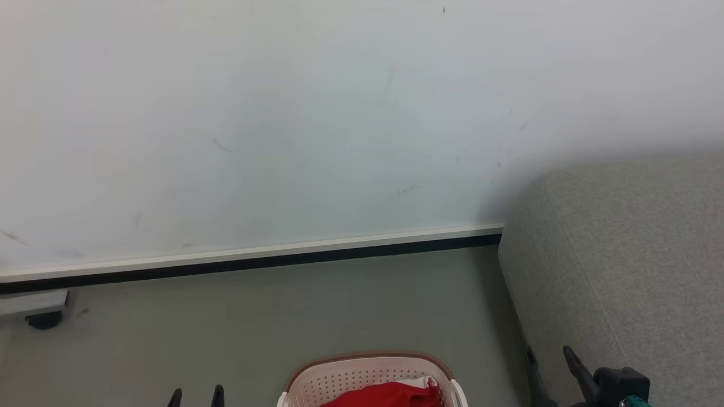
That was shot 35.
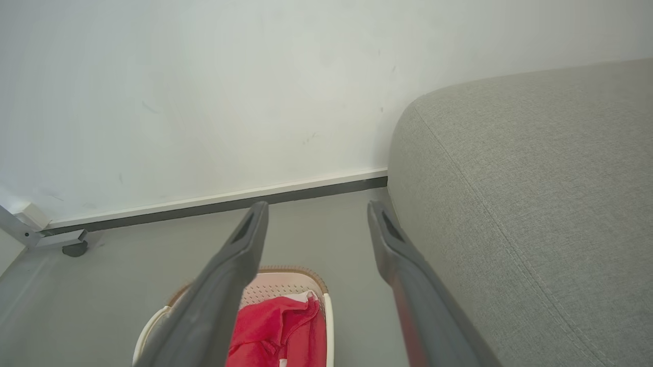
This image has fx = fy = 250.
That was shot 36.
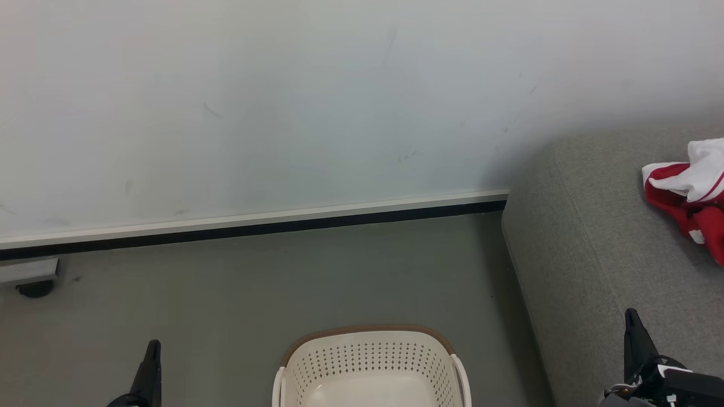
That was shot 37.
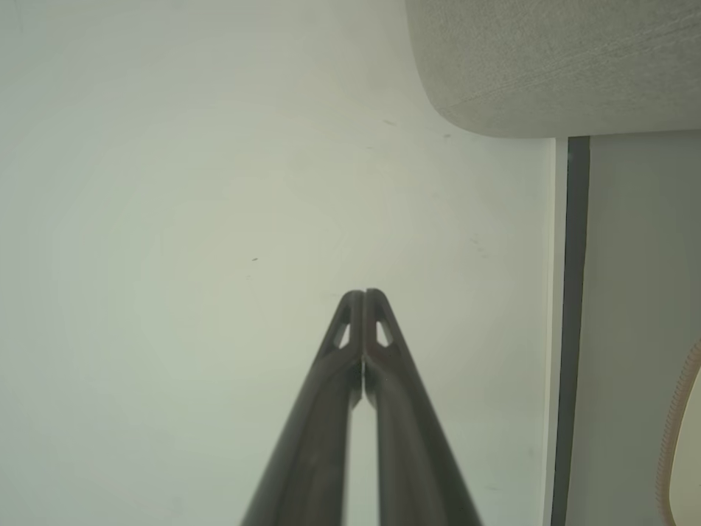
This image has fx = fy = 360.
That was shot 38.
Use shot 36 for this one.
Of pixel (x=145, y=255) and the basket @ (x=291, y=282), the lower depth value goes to the basket @ (x=291, y=282).
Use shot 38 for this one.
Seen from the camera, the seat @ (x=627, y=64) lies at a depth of 18 centimeters.
